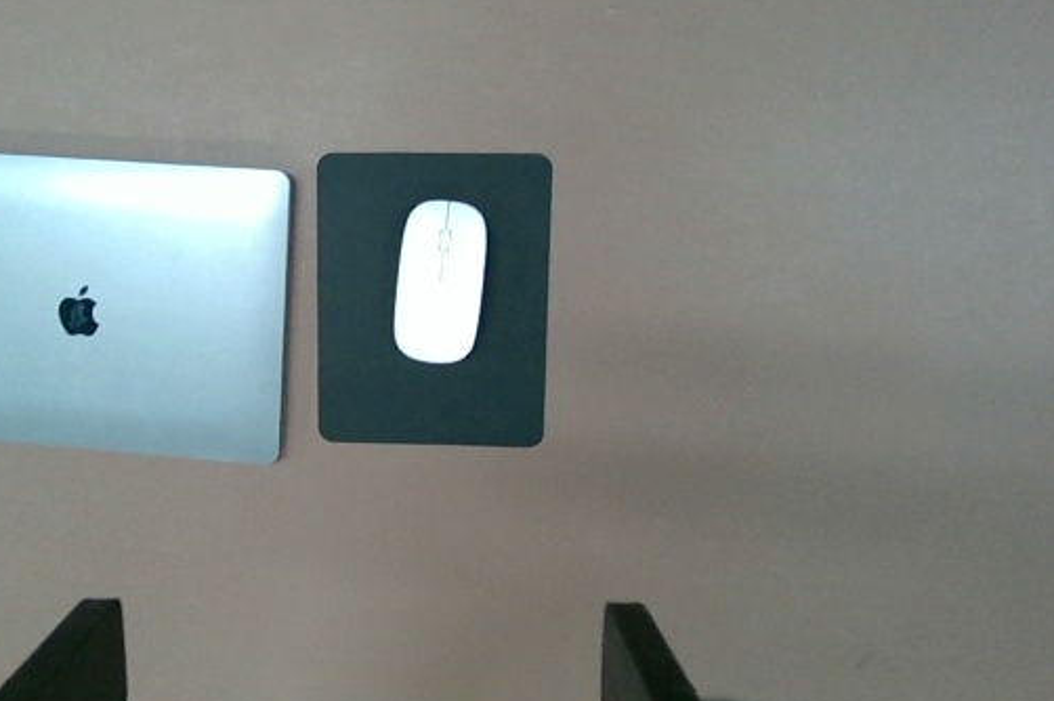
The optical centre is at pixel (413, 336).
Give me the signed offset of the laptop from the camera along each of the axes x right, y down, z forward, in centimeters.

-23.0, -2.2, 58.2

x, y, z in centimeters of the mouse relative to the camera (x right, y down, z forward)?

1.9, -5.3, 55.7

